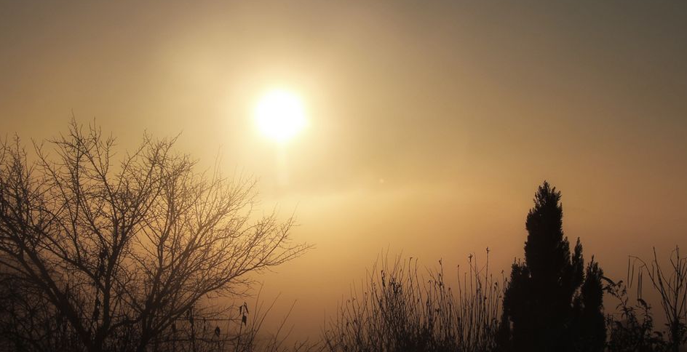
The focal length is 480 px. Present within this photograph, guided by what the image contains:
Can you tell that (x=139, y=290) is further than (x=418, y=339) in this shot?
Yes

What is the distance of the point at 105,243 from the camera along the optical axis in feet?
69.0

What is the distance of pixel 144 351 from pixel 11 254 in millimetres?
8128

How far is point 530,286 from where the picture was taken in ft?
83.4

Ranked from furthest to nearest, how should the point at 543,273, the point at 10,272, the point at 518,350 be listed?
the point at 543,273, the point at 10,272, the point at 518,350

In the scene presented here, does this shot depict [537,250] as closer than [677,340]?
No

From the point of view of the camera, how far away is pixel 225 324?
22013mm

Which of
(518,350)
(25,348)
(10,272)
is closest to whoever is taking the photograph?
(518,350)

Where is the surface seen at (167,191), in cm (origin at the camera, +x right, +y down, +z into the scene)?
(-841, 75, 2297)

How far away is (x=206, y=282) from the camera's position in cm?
2266

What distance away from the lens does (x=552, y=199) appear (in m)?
28.5

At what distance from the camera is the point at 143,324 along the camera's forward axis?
19.8 m

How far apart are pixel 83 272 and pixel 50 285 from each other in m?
1.33

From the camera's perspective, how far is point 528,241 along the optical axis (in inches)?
1127

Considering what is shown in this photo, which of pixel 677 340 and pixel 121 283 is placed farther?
pixel 121 283

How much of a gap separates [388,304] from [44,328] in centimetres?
1168

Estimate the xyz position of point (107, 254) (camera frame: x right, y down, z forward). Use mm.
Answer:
(-9293, 3078, 18855)

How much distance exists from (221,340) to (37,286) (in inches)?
450

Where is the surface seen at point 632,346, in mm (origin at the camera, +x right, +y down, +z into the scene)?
(3703, 2191, 6224)

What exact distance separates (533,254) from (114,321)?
72.4 ft

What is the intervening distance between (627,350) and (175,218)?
20745mm

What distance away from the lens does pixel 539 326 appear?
26.7 ft

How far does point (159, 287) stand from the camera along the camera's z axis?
22.0 m
